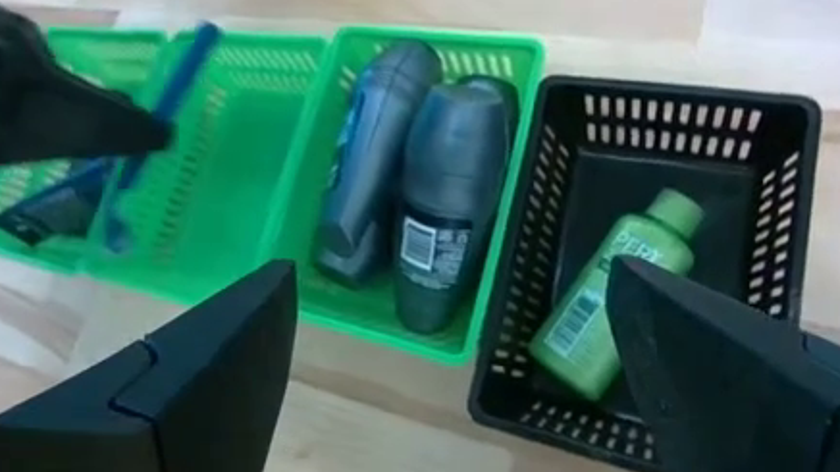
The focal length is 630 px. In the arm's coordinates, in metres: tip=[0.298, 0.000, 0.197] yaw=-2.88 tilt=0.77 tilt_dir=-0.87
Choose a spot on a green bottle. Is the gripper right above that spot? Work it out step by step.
Green bottle: pixel (571, 345)
Where the gripper would land: (594, 350)
Offset right in the picture: about -0.010 m
Offset up in the picture: about 0.002 m
Picture right, in the arm's axes = (cos(yaw), sin(yaw)) = (cos(-2.88), sin(-2.88)) = (-0.966, -0.259)
Picture up, in the arm's axes = (-sin(yaw), cos(yaw)) = (0.259, -0.966)
Move = offset right * picture right + offset up * picture up = -0.010 * (-0.966, -0.259) + 0.002 * (0.259, -0.966) = (0.010, 0.001) m
Target = tip + move = (0.298, 0.000) + (0.010, 0.001) = (0.308, 0.001) m
Distance to move = sqrt(0.010^2 + 0.001^2) = 0.010 m
Lined up (within 0.02 m)? 0.010 < 0.02, so yes
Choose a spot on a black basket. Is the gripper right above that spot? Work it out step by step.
Black basket: pixel (630, 139)
Where the gripper would land: (594, 350)
Offset right in the picture: about 0.023 m
Offset up in the picture: about 0.099 m
Picture right, in the arm's axes = (cos(yaw), sin(yaw)) = (cos(-2.88), sin(-2.88)) = (-0.966, -0.259)
Picture up, in the arm's axes = (-sin(yaw), cos(yaw)) = (0.259, -0.966)
Move = offset right * picture right + offset up * picture up = 0.023 * (-0.966, -0.259) + 0.099 * (0.259, -0.966) = (0.003, -0.102) m
Target = tip + move = (0.298, 0.000) + (0.003, -0.102) = (0.301, -0.102) m
Distance to move = sqrt(0.003^2 + (-0.102)^2) = 0.102 m
Lined up (within 0.02 m)? 0.102 >= 0.02, so no
